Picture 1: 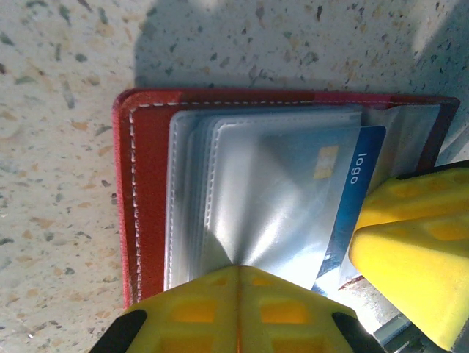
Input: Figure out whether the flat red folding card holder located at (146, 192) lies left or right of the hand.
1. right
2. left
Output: 2.
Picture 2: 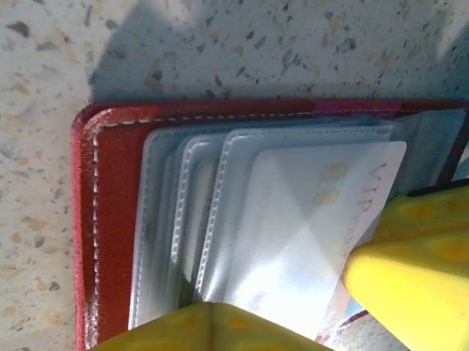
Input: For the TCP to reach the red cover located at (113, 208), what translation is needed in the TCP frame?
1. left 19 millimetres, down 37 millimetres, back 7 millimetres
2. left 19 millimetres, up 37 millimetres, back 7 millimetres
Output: 2.
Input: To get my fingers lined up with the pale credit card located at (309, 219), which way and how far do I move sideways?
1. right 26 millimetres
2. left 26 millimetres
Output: 1.
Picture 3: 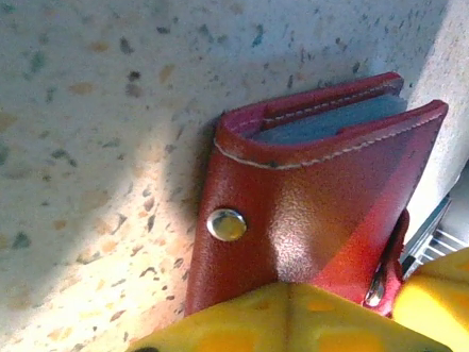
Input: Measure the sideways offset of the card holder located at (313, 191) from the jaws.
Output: Right 5 millimetres
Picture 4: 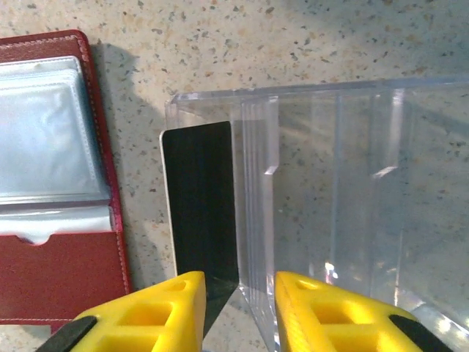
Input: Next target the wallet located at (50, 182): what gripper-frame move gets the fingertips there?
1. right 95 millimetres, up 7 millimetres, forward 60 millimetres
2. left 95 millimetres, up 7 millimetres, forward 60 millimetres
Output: 2.
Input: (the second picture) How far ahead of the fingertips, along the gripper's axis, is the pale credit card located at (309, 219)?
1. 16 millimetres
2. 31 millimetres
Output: 1.
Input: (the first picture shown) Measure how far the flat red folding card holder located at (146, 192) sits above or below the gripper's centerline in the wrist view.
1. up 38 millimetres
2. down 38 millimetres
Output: 1.
